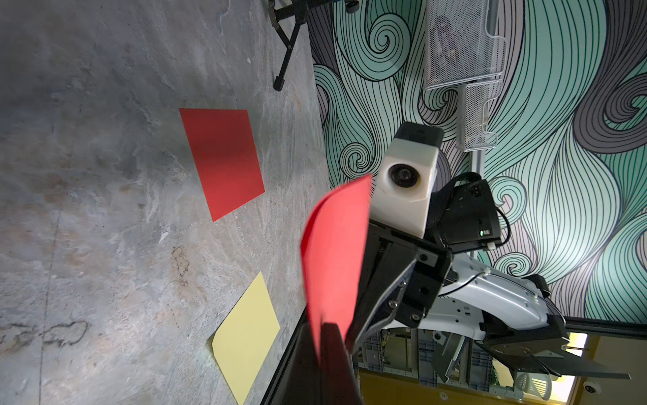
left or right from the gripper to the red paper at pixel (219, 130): Left
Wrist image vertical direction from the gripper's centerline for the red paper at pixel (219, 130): Up
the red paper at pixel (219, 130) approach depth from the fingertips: 23.8 cm
